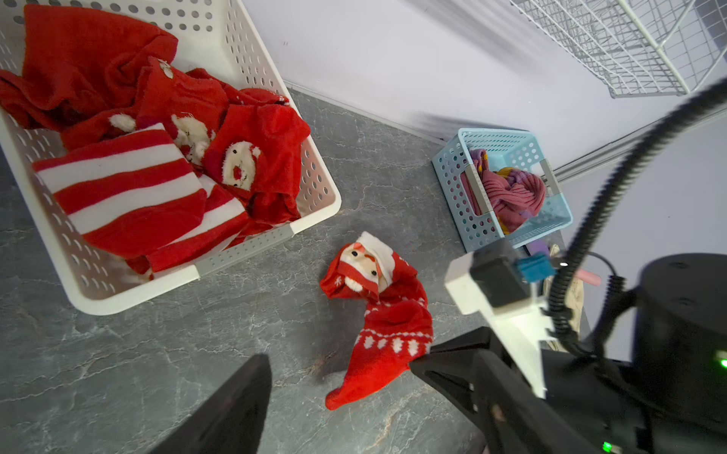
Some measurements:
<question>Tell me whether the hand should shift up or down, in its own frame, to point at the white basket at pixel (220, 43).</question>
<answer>It's up in the gripper's frame.</answer>
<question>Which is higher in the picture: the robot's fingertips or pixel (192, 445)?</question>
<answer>The robot's fingertips are higher in the picture.</answer>
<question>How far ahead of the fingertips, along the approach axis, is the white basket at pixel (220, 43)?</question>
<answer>I'd say 34 cm.</answer>
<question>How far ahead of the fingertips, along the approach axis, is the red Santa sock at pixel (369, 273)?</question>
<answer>I'd say 17 cm.</answer>
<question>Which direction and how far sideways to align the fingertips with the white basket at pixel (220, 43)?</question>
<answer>19 cm left.</answer>
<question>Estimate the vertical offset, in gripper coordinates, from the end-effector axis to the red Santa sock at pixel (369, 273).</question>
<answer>Go 9 cm down.</answer>
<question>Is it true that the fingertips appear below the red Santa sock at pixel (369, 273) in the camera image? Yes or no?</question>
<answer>Yes.</answer>
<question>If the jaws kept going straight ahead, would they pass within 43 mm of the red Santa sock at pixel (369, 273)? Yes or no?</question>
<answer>No</answer>
